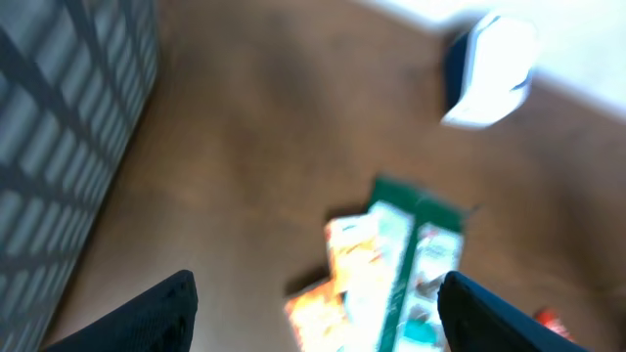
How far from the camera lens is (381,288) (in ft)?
1.191

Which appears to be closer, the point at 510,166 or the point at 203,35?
the point at 203,35

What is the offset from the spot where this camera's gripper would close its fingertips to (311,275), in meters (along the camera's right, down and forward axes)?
(-0.003, 0.076, 0.257)

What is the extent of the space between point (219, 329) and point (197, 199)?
0.131 metres

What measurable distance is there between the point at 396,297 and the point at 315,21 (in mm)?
368

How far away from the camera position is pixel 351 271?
0.335m

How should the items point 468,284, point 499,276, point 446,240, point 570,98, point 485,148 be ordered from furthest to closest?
point 570,98, point 485,148, point 499,276, point 446,240, point 468,284

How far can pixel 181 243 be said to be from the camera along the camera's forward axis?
0.319m

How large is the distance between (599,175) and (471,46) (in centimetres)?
35.8

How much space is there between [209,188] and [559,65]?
57.0 cm

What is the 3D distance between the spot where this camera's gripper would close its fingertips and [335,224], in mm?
255

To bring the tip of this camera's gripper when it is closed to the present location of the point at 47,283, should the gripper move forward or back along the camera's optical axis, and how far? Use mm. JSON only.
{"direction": "forward", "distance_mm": 113}

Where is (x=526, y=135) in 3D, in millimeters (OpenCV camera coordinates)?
(339, -66, 506)

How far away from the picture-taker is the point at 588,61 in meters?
0.489

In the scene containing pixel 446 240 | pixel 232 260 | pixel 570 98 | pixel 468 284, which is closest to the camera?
pixel 468 284

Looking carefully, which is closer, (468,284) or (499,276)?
(468,284)

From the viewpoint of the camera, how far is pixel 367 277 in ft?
1.135

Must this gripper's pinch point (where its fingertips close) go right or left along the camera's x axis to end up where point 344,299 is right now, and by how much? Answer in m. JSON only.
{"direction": "right", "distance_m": 0.033}

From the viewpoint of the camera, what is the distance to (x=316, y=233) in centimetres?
36.4

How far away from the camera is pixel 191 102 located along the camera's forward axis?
1.158 ft

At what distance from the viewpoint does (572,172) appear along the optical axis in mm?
522

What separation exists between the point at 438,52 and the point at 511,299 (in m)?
0.372

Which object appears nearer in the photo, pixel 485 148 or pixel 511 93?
pixel 511 93

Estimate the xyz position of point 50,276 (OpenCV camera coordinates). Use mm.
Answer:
(-177, 67, 210)

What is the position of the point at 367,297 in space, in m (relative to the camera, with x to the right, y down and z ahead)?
(0.058, 0.136, 0.357)

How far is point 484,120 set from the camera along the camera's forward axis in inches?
17.91

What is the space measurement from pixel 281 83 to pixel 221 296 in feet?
0.829
